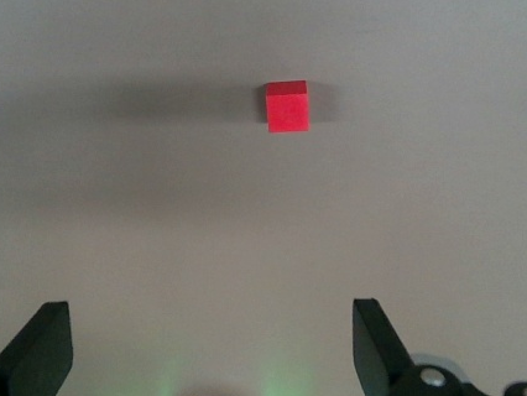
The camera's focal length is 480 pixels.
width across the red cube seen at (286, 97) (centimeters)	3.6
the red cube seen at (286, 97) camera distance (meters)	0.408
